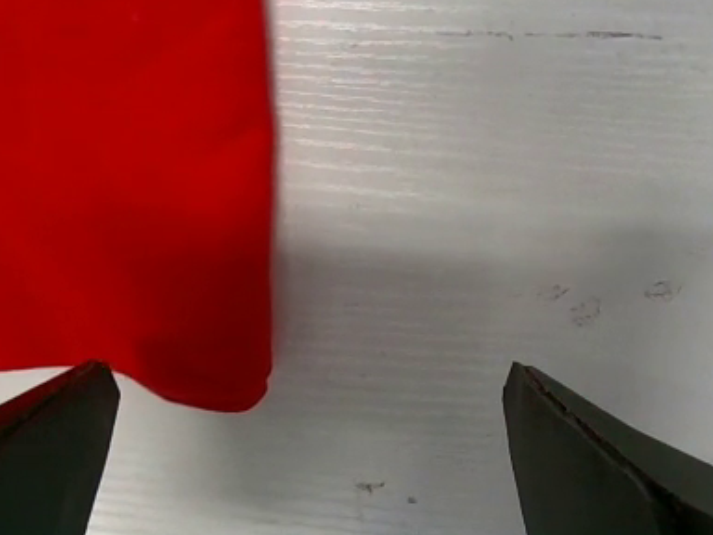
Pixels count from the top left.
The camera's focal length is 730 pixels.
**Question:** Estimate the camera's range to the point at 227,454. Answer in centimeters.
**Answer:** 18.8 cm.

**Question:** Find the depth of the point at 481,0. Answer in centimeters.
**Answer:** 13.0 cm.

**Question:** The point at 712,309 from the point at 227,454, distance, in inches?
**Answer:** 4.7 in.

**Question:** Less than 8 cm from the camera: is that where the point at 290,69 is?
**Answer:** No.

